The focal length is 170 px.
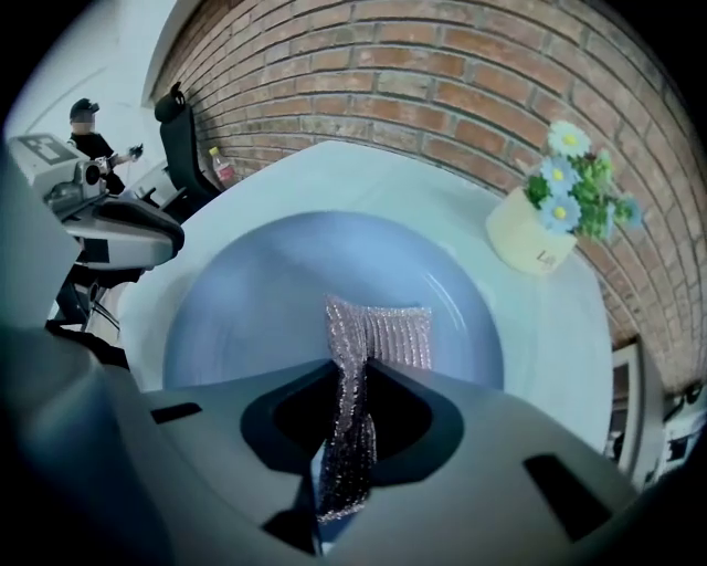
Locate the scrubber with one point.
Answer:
(380, 338)

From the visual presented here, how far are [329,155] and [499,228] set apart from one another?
351mm

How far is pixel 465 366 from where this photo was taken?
0.10 meters

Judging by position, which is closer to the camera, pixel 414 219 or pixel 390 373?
pixel 390 373

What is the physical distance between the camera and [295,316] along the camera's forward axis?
13.1cm

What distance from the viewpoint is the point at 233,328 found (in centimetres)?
12.1

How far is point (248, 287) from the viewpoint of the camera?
0.14 metres

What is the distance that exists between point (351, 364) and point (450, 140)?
1.376 feet

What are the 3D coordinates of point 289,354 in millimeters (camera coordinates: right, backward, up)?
(-50, -115, -57)

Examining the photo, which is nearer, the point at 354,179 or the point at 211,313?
the point at 211,313

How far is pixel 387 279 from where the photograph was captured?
0.478ft

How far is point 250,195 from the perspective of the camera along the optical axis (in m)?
0.23

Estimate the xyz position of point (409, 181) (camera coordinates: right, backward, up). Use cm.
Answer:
(9.2, -26.0, 16.8)

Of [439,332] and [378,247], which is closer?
[439,332]

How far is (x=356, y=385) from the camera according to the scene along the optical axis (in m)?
0.09

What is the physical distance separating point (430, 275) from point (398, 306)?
3.8 centimetres

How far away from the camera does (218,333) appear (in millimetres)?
116

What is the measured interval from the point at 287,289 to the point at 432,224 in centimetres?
18.7
